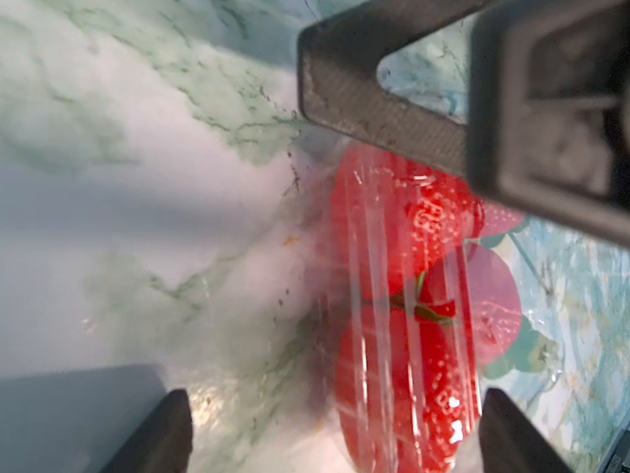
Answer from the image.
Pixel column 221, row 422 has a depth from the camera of 4.6 in.
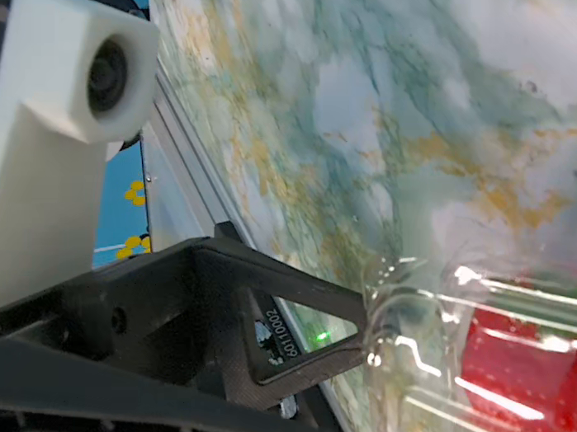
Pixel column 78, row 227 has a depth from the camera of 6.9 in.
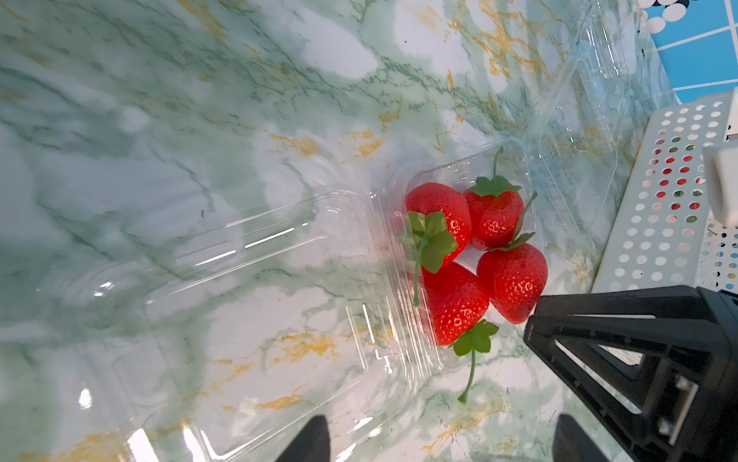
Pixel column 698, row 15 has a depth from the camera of 15.1 in.
